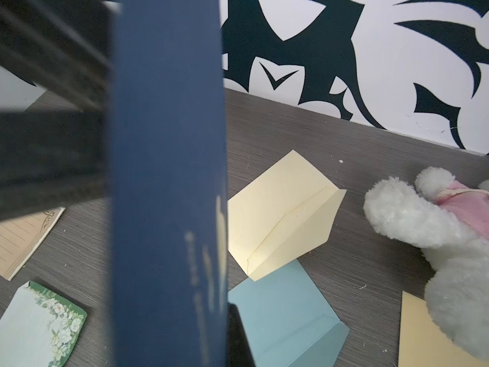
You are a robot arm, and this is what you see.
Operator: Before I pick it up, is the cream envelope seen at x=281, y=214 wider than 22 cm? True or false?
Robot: False
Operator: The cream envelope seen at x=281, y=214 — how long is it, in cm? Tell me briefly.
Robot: Looks like 21.7 cm.
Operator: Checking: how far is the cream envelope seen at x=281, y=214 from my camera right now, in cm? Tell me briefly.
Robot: The depth is 36.0 cm.
